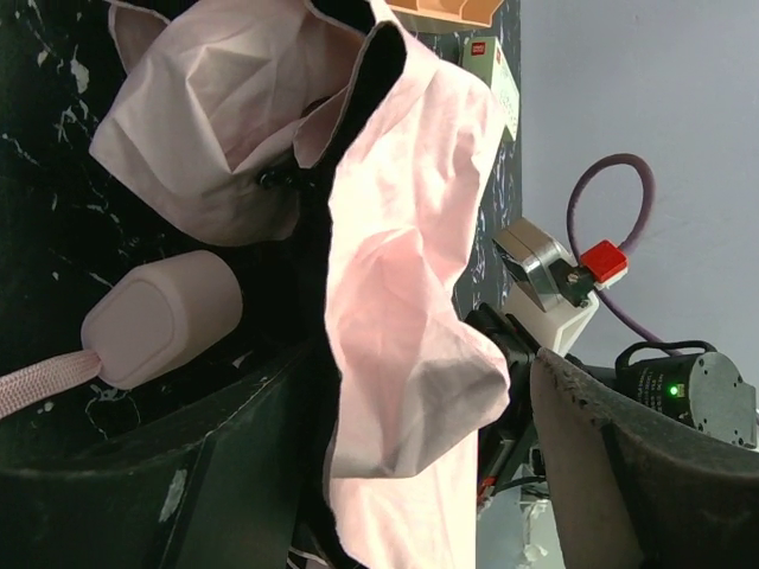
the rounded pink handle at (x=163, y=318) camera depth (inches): 5.5
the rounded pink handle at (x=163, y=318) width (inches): 1.2
